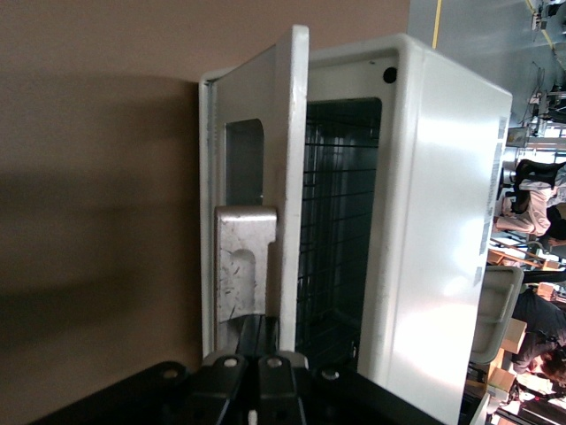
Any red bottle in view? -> no
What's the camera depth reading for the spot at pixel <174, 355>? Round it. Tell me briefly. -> About 33 centimetres.
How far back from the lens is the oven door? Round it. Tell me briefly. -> 14 centimetres.
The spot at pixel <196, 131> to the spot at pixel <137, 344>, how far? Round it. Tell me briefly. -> Just about 20 centimetres.
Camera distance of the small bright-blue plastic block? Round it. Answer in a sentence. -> I don't see the small bright-blue plastic block anywhere in the frame.
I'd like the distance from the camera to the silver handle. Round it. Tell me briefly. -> Depth: 15 centimetres.
